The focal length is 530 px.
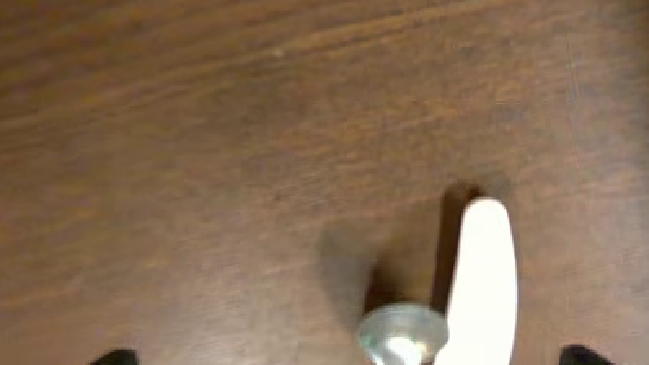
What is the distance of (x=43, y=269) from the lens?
17.0cm

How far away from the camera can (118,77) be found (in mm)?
145

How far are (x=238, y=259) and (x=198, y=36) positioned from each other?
65mm

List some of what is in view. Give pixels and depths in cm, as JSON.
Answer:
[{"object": "spoon", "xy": [395, 359], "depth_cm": 15.4}]

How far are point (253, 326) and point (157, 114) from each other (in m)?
0.071

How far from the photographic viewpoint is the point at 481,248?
0.150 metres

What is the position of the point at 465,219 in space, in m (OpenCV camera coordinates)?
(0.040, 0.010, 0.148)

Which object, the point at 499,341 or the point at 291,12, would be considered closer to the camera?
the point at 291,12

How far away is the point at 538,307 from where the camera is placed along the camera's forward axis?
15.6 cm

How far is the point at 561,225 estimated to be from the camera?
0.146 metres

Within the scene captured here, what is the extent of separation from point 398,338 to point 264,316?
0.142 ft

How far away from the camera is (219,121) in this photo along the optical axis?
5.77 inches

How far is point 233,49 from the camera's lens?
0.139 meters

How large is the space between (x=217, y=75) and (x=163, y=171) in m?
0.033

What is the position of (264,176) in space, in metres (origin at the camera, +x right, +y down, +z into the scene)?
(-0.017, -0.002, 0.151)

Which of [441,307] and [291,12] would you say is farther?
[441,307]

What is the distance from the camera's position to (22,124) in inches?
6.03
